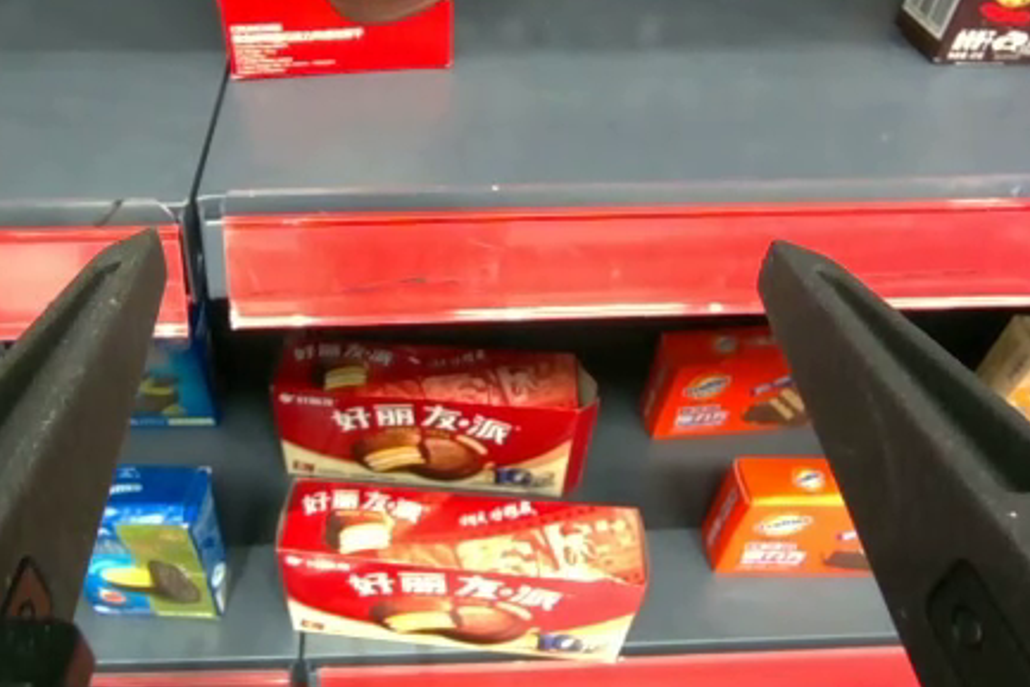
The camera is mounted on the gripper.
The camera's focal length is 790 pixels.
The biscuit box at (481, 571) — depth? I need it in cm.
46.7 cm

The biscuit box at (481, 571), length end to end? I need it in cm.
22.0 cm

